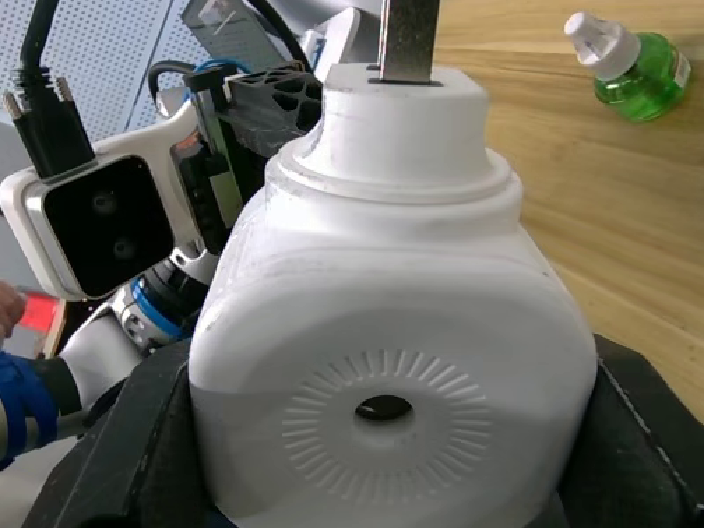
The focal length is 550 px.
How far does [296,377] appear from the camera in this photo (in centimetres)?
7.2

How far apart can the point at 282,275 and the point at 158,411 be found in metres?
0.024

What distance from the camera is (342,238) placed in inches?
2.71

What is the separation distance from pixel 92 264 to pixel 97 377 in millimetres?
164

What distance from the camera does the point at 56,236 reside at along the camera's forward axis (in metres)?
0.163

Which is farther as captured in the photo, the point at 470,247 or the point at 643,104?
the point at 643,104

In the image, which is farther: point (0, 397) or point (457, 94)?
point (0, 397)

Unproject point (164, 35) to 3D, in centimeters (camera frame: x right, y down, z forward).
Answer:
(-39.2, -47.6, 113.7)

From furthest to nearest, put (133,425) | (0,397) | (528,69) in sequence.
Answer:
(528,69), (0,397), (133,425)

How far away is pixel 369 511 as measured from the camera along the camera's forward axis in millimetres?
84

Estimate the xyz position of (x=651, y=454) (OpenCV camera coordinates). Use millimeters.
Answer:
(34, 22, 62)

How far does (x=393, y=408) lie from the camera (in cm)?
8.0

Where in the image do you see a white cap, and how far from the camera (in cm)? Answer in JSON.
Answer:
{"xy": [623, 60], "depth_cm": 31.1}

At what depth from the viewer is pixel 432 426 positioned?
0.254 ft

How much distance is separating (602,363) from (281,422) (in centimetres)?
4.6

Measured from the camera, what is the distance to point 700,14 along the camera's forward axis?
1.184ft

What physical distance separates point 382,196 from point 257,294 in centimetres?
1.9

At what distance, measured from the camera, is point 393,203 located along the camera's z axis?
67 millimetres
